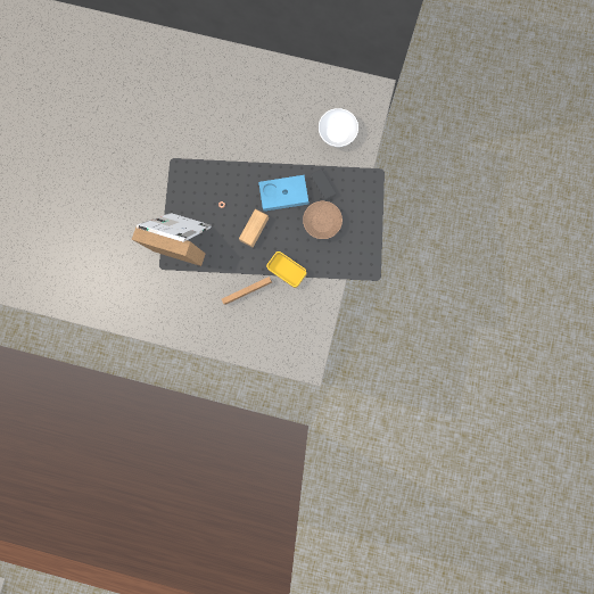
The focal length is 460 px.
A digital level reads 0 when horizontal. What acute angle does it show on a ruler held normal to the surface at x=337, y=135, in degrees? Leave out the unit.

88

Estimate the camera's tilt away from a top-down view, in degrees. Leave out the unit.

6

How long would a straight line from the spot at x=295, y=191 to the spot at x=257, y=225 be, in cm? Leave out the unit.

11.7

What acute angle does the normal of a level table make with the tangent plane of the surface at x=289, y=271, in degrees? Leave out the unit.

89

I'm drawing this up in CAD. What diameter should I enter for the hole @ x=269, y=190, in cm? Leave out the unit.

3.2

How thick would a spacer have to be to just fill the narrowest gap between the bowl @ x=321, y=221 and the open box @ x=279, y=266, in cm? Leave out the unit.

7.0

